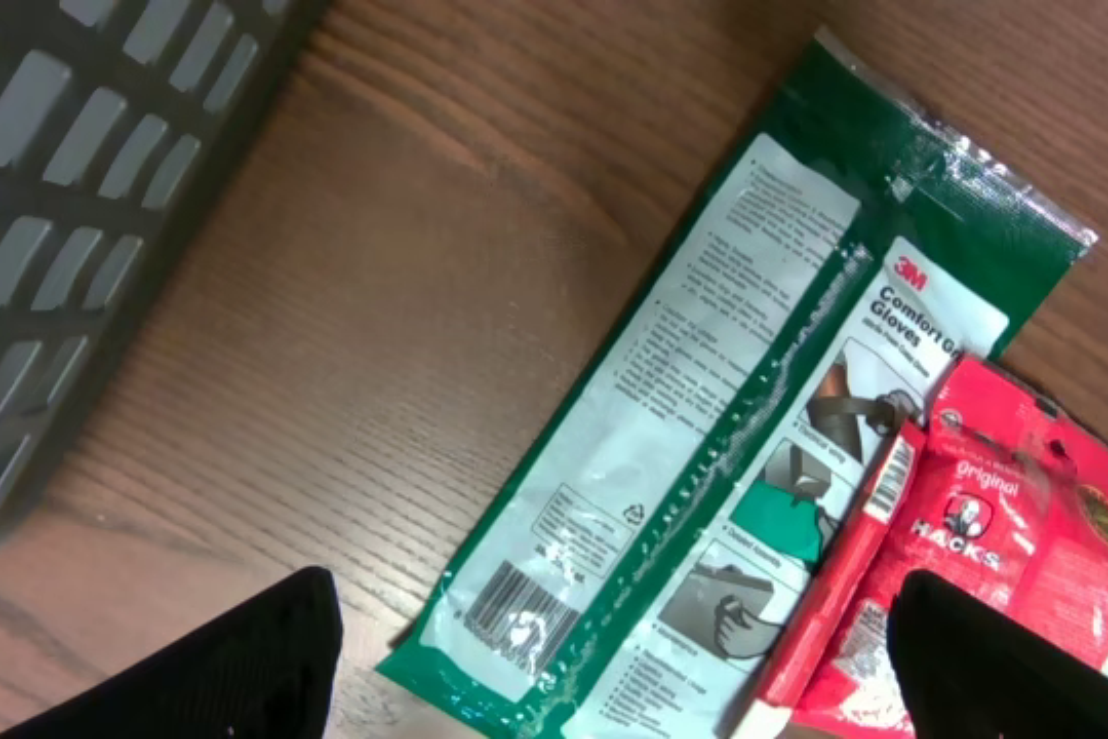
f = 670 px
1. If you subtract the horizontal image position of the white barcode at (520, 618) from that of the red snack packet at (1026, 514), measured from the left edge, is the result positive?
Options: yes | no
yes
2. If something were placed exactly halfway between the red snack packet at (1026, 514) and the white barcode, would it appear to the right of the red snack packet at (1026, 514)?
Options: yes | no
no
